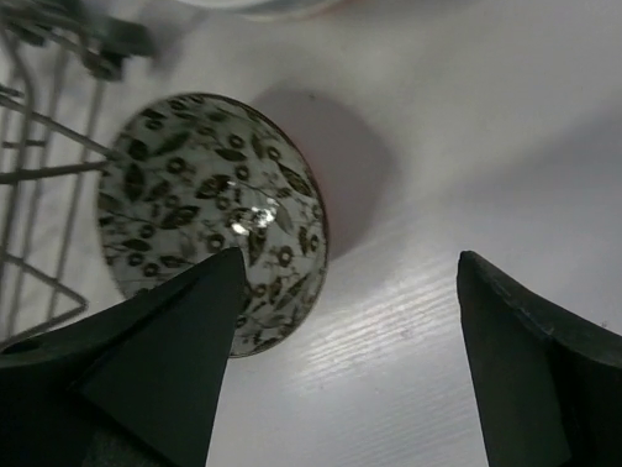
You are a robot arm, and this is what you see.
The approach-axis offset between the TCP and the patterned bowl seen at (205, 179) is 8.9 centimetres.
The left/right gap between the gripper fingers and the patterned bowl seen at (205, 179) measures 7.9 centimetres to the left.
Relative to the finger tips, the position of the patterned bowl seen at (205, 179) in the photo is higher.
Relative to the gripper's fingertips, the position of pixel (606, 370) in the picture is lower.
